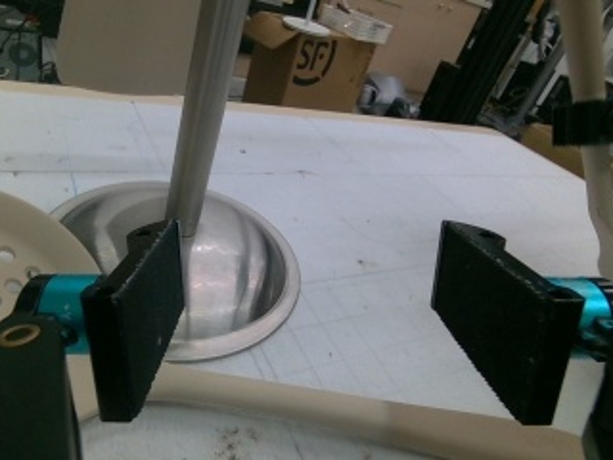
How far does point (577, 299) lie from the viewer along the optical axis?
0.068 meters

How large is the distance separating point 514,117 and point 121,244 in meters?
3.963

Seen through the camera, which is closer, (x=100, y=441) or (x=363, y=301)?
(x=100, y=441)

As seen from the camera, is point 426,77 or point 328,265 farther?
point 426,77

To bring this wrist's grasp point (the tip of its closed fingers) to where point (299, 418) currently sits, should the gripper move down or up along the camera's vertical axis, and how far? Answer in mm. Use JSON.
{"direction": "down", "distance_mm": 69}

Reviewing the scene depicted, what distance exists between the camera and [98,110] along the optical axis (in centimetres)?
34.9

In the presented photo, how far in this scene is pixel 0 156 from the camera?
255 mm

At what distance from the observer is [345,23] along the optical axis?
6.115 feet

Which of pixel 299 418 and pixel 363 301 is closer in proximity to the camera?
pixel 299 418

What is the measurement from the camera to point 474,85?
1.546 metres

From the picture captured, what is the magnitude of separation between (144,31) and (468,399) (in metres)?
0.234

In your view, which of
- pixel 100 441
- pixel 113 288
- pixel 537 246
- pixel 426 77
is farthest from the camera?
pixel 426 77

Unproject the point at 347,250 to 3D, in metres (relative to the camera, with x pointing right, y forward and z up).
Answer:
(0.028, 0.296, -0.014)

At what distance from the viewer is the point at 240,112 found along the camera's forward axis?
44.3 centimetres

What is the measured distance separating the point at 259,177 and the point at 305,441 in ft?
0.711

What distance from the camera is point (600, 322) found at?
0.073m

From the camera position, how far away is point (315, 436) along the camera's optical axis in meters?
0.175

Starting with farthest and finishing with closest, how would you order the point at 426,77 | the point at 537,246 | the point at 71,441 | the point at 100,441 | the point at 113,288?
the point at 426,77
the point at 537,246
the point at 100,441
the point at 113,288
the point at 71,441

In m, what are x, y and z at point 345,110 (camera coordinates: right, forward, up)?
(0.193, 2.117, 0.602)

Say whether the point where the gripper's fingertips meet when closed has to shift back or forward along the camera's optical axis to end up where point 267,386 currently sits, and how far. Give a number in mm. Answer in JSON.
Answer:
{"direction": "forward", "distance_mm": 55}

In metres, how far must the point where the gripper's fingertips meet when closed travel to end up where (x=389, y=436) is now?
0.103

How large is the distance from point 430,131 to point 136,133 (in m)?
0.409

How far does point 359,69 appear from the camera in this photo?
1999mm

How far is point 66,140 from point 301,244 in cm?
19.2

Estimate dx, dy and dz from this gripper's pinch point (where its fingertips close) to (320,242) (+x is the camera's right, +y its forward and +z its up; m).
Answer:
(0.010, 0.179, -0.001)

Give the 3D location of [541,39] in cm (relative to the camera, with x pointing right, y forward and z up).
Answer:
(181.8, 338.6, 148.6)

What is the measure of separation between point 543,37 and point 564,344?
4.042 m
